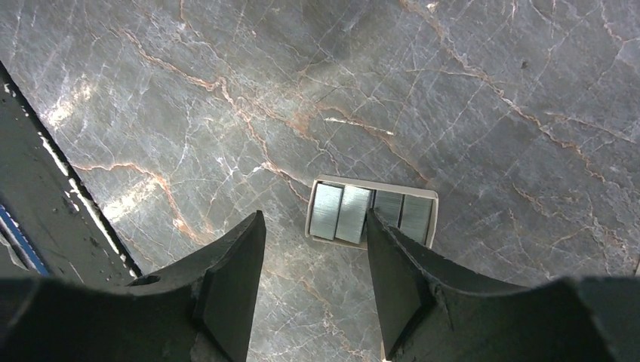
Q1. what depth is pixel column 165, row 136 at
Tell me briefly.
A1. 177 mm or so.

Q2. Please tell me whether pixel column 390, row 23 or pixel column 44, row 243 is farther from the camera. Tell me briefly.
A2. Pixel column 44, row 243, I'd say.

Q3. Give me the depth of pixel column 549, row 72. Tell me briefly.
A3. Estimated at 134 mm.

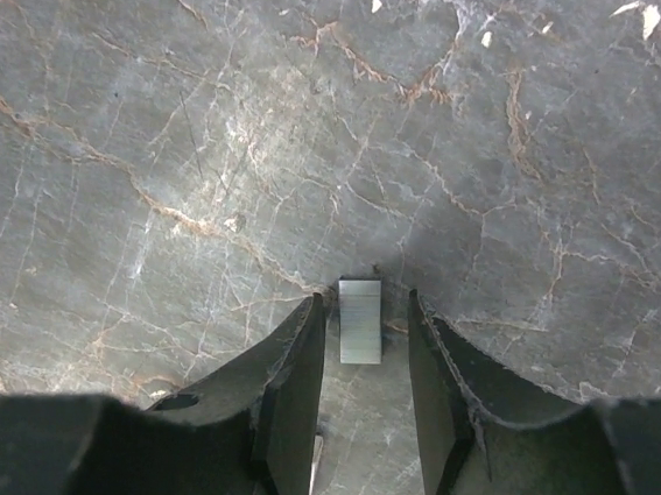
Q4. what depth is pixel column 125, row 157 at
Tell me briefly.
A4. 157 mm or so.

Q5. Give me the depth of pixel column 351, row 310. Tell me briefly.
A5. Estimated at 154 mm.

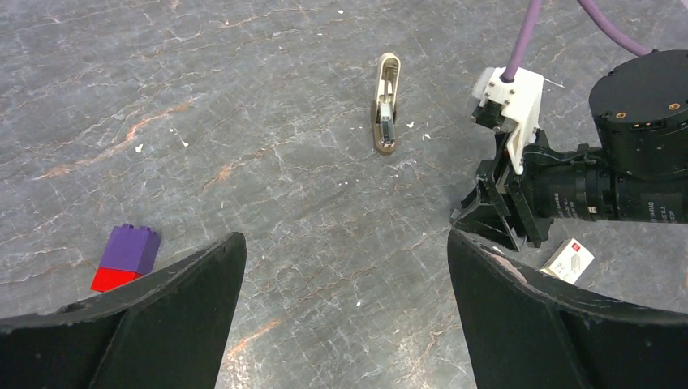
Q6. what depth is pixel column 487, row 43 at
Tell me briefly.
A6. 517 mm or so.

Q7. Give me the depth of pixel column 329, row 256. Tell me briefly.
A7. Estimated at 365 mm.

